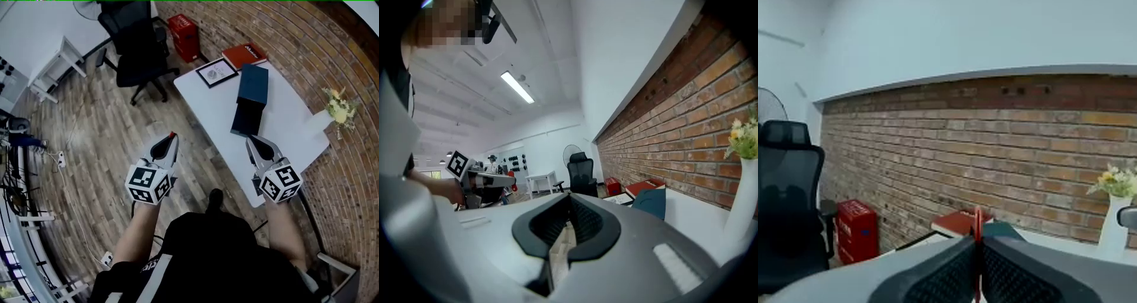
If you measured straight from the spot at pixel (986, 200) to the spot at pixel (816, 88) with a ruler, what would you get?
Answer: Approx. 92.5 inches.
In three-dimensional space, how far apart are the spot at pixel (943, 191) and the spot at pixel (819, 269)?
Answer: Approx. 31.1 inches.
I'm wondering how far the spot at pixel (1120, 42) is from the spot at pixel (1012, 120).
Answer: Approx. 21.0 inches.
